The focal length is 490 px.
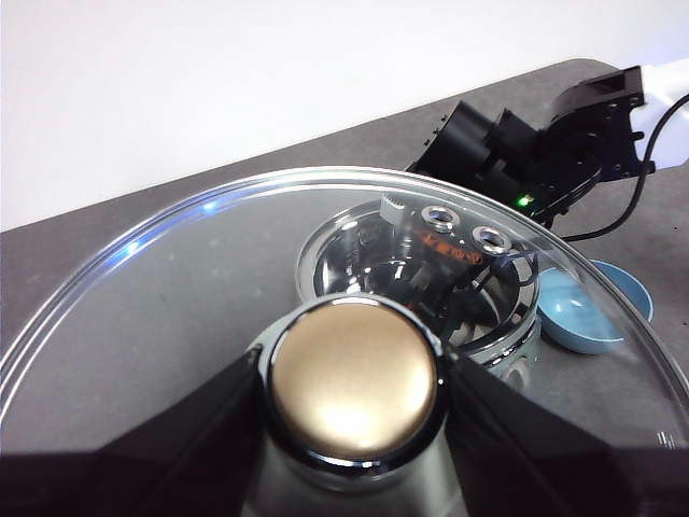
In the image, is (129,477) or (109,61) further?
(109,61)

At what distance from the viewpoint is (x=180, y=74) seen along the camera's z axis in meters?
0.777

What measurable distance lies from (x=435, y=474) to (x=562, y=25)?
3.895ft

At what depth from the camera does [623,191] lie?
760 millimetres

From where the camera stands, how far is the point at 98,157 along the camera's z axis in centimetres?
79.5

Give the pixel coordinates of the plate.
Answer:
[598, 312]

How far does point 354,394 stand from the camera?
0.102 meters

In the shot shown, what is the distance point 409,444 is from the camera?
0.097 meters

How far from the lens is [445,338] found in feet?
0.871

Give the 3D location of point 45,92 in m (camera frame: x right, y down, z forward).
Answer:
(-0.440, -0.240, 0.703)

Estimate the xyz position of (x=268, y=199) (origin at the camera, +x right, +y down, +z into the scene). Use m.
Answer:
(-0.037, -0.026, 0.217)

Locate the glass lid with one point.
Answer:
(194, 312)

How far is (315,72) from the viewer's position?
2.895ft

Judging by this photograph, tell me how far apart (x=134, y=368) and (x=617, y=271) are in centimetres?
54.8

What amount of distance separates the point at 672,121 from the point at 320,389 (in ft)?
1.147

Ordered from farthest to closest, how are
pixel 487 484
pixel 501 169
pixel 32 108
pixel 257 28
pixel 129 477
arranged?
1. pixel 257 28
2. pixel 32 108
3. pixel 501 169
4. pixel 487 484
5. pixel 129 477

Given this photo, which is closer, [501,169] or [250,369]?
[250,369]

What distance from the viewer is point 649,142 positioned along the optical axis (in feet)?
1.140

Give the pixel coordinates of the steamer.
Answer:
(345,253)
